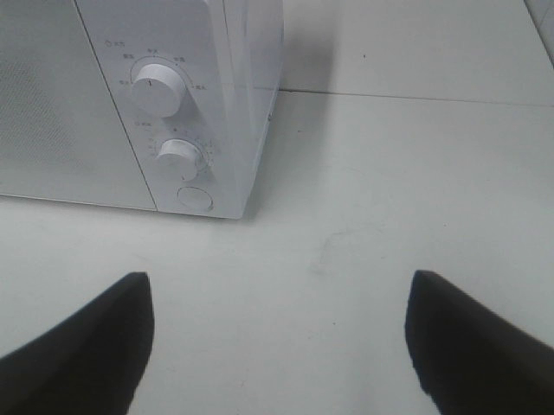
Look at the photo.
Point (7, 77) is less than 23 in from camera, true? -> Yes.
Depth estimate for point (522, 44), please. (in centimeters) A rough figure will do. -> Point (522, 44) sits about 65 cm away.
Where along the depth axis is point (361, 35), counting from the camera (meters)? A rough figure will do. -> Maybe 0.69 m.
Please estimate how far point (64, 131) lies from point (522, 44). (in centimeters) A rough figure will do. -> I'd say 64 cm.
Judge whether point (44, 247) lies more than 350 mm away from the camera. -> Yes.
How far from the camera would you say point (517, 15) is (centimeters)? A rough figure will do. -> Estimated at 71 cm.
